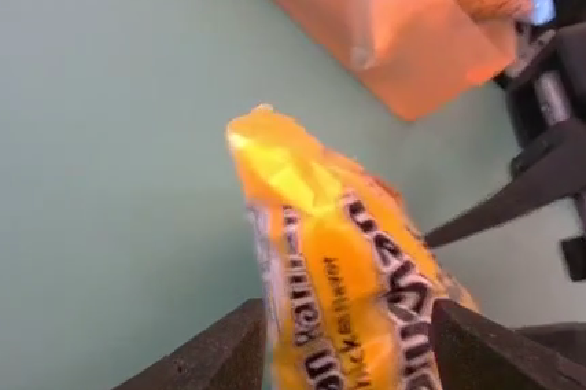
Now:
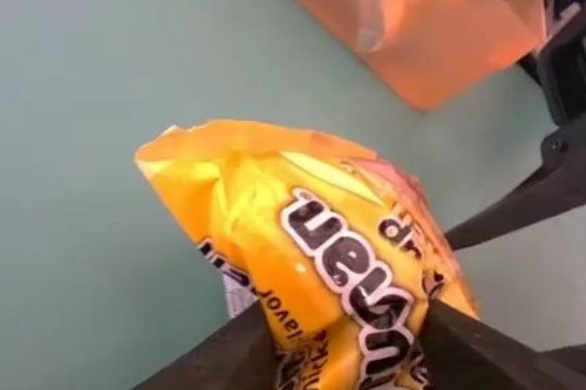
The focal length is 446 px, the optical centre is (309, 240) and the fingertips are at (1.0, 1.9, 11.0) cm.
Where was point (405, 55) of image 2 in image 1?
[393, 72]
